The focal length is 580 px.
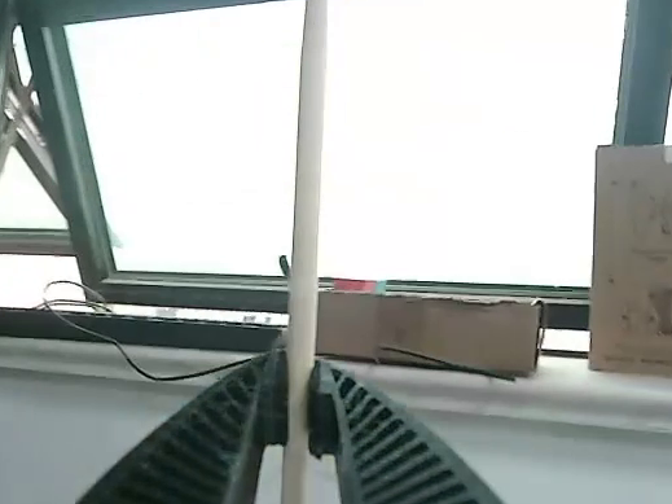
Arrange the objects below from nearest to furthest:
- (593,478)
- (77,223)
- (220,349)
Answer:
(593,478) < (220,349) < (77,223)

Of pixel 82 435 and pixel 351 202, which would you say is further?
pixel 351 202

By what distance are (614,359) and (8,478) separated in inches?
21.68

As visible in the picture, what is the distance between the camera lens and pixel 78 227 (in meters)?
0.913

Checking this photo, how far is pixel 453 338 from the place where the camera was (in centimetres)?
43.1

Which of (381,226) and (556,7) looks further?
(381,226)

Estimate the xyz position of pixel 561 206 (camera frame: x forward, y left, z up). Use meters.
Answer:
(0.721, -0.278, 0.056)

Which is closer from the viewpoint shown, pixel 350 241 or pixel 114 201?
pixel 350 241

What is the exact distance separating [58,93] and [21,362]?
482mm

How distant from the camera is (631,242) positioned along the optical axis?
46.0cm

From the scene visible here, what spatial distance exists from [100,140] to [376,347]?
65.4 cm

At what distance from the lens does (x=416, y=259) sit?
797mm

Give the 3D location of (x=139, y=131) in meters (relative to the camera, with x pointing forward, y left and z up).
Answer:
(0.885, 0.296, 0.181)

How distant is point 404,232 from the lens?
0.794 meters

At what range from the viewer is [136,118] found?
0.880 meters

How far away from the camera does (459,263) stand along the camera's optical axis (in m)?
0.780

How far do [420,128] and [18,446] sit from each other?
1.868 ft

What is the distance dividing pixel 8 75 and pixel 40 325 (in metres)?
0.486

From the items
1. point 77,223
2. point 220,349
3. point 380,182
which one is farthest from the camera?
point 77,223

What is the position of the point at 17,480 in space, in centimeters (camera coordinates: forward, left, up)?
(54.9, 29.8, -21.3)

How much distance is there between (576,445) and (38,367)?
1.513 feet

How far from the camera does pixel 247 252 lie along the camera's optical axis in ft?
2.907

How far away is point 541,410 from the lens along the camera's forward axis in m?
0.416
